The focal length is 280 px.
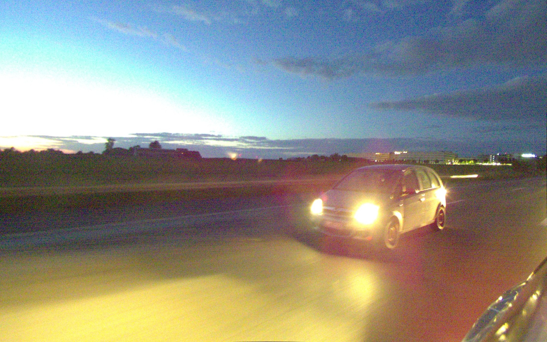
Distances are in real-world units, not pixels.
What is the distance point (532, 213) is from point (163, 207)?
43.3 feet

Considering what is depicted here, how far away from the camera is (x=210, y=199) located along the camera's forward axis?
13.5m

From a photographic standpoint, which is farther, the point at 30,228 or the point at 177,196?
the point at 177,196

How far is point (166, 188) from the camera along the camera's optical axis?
42.2ft

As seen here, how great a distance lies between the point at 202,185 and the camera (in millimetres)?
14172

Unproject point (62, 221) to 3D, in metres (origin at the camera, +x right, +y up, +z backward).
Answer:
(-5.74, -1.44, -7.84)

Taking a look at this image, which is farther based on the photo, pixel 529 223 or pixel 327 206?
pixel 529 223

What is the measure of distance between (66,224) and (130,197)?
4.39 metres

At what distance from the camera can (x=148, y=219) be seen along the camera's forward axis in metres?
8.36

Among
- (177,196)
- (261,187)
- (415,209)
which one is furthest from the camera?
(261,187)

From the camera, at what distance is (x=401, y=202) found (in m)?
5.58

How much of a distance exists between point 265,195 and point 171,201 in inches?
205

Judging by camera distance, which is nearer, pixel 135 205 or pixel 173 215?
pixel 173 215

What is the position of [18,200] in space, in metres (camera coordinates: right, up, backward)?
(-8.63, -1.09, -9.71)

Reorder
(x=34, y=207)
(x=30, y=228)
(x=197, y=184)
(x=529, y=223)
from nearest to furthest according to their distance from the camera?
(x=30, y=228) < (x=529, y=223) < (x=34, y=207) < (x=197, y=184)

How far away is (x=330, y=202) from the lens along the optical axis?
20.3 feet

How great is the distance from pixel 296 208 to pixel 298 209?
293 millimetres

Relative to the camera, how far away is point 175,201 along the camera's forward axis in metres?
12.4

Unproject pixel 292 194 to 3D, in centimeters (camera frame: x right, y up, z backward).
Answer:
(134, -149, -1654)

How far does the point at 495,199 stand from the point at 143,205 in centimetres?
1642

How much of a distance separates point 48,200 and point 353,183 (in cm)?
1060

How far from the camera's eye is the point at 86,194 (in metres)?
11.0

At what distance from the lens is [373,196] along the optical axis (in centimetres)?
568
